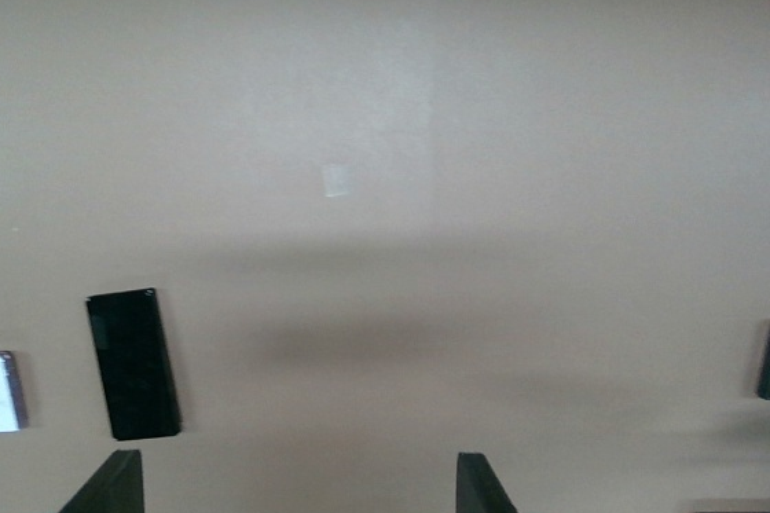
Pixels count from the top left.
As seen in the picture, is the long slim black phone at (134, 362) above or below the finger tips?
above
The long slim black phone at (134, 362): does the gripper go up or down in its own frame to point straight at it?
down
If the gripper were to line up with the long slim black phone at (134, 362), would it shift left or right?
left
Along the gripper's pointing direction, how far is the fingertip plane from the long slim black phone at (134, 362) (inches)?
14.9
